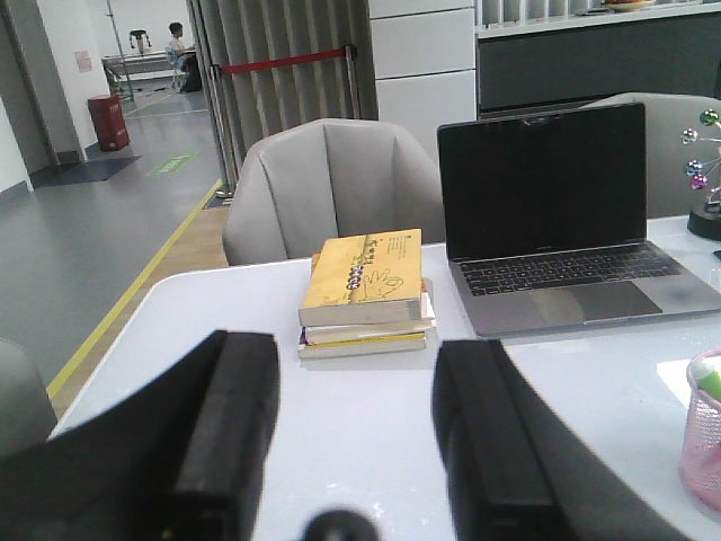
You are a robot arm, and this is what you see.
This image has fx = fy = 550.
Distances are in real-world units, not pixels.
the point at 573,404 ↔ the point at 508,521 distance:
525 millimeters
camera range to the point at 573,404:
544 millimeters
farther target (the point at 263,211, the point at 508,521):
the point at 263,211
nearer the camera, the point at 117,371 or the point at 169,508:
the point at 169,508
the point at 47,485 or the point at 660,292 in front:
the point at 47,485
